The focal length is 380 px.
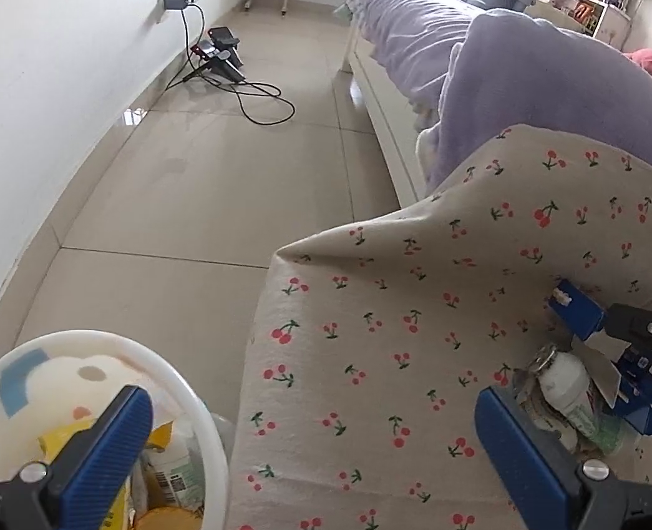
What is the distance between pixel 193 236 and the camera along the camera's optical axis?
27.51 inches

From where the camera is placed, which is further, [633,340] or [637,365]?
[637,365]

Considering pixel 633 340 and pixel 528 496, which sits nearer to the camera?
pixel 528 496

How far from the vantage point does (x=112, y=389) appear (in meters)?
0.24

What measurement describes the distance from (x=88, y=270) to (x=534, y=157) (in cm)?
67.6

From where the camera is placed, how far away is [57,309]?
1.721 ft

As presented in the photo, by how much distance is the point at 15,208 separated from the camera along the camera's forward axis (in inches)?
17.89

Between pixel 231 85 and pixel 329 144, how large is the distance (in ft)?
1.55

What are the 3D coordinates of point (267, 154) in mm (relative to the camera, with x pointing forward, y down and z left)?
(940, -282, 147)

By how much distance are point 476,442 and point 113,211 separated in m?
0.76

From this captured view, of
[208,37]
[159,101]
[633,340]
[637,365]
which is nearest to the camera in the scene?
[633,340]

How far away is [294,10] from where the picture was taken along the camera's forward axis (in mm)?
2382

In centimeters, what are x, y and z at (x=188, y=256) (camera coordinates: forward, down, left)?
(66.2, -1.6, 24.8)

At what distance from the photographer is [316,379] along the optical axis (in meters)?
0.21

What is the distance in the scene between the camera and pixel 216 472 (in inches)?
6.41

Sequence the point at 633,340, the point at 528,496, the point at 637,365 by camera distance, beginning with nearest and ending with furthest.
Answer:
the point at 528,496 < the point at 633,340 < the point at 637,365

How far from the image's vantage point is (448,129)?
0.27 meters

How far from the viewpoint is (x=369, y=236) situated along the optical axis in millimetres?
250

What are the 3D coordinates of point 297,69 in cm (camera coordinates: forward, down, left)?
(143.2, -80.4, 11.2)

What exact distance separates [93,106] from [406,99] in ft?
2.26

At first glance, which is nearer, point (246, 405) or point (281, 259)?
point (246, 405)

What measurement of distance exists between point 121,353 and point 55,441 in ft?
0.29

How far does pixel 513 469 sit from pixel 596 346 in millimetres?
176
